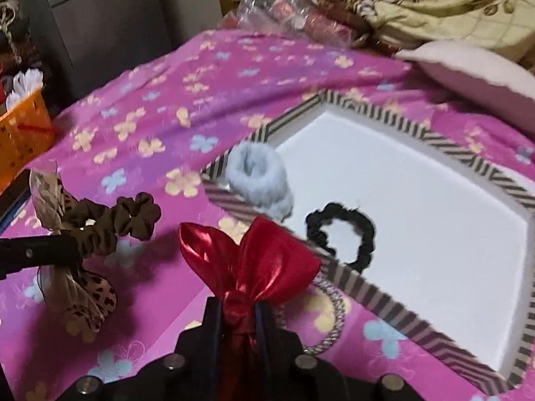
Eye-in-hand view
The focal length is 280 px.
If this scene were split into depth-ordered layers for compositing, would the layer for the black scrunchie at x=317, y=219 sit above the layer for the red metallic bow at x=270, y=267? Return JSON. Answer: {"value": "no"}
For an observer way out past the red metallic bow and the black scrunchie at x=317, y=219, facing the camera, which would be the foreground object, the red metallic bow or the black scrunchie at x=317, y=219? Return JSON. Answer: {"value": "the black scrunchie"}
